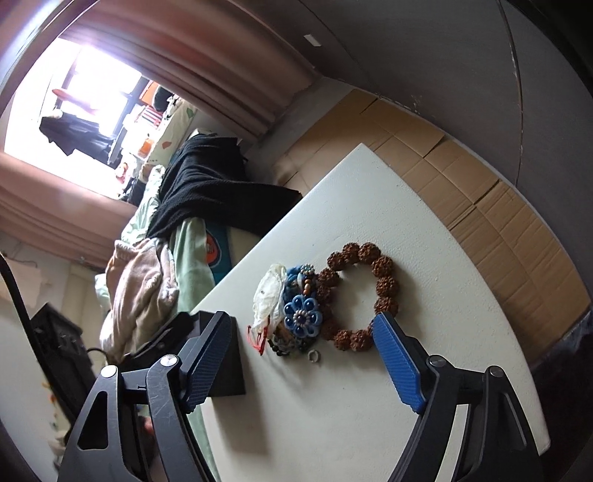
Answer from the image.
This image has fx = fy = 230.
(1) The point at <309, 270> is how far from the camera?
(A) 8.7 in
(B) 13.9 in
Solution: A
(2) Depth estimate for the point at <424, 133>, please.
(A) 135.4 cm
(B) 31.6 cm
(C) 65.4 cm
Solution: C
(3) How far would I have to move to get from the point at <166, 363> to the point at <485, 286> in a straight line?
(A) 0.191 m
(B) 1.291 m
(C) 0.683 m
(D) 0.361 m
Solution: A
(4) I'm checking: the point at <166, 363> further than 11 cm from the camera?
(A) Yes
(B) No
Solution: B
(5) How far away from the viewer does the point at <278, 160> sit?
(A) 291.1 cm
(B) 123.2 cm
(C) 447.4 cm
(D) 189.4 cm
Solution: B
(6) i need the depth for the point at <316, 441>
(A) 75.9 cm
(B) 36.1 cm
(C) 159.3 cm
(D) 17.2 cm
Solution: D
